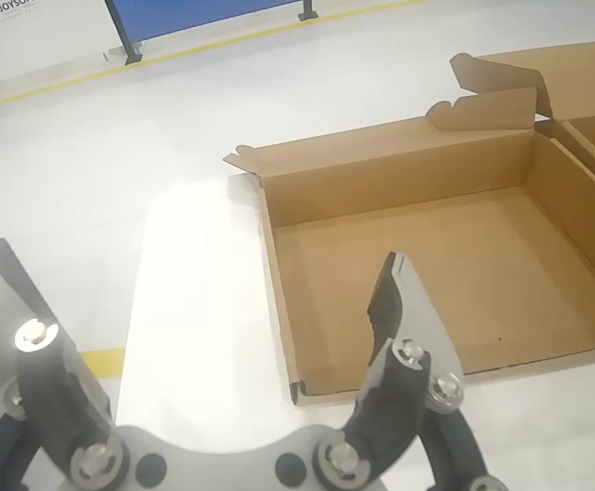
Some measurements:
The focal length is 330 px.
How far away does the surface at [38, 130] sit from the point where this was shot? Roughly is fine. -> Around 2.0 meters.
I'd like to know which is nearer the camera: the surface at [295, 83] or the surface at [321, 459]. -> The surface at [321, 459].
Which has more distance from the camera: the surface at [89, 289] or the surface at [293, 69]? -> The surface at [293, 69].
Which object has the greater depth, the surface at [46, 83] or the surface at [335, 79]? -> The surface at [46, 83].
